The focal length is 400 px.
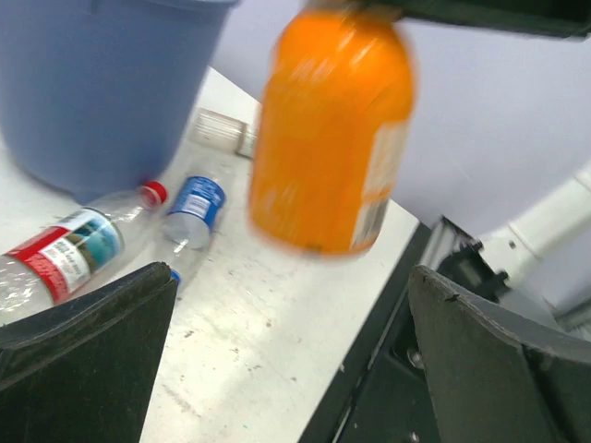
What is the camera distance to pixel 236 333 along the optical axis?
0.45m

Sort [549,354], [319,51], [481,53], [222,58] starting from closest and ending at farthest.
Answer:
[549,354], [319,51], [481,53], [222,58]

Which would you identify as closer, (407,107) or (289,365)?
(407,107)

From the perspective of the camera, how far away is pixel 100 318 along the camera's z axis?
0.10 metres

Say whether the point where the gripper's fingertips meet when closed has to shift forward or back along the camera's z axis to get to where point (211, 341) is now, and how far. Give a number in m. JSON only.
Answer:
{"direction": "forward", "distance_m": 0.283}

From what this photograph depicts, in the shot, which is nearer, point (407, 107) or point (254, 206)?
point (407, 107)

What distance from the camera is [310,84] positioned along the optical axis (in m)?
0.13

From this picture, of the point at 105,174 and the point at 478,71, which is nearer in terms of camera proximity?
the point at 105,174

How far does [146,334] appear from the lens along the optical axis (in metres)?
0.12

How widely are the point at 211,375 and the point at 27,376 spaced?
362 mm

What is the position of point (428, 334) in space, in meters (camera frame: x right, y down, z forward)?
(0.041, 0.035, 0.122)

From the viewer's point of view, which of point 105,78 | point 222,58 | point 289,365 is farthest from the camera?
point 222,58

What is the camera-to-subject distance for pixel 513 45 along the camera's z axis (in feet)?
2.10

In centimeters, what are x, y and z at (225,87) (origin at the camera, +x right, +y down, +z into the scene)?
(-14.4, -27.9, 83.4)

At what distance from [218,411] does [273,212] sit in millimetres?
301

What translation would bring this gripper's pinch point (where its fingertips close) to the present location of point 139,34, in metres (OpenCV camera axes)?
(-0.131, -0.179, 0.194)

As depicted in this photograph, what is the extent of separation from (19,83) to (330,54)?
0.37 m

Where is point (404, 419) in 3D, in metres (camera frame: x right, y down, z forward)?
(0.129, 0.233, 0.461)

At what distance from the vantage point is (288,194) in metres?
0.15

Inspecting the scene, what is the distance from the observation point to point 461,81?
2.295ft

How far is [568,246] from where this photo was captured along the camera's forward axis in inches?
29.32

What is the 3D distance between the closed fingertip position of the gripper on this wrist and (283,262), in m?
0.41

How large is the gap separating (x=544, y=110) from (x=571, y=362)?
2.415ft

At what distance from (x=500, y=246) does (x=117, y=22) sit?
461 millimetres

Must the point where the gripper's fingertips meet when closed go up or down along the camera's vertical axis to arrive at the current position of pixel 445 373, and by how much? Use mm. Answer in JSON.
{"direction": "down", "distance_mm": 23}

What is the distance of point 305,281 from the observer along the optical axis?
0.55 meters

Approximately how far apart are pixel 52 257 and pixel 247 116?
0.51m
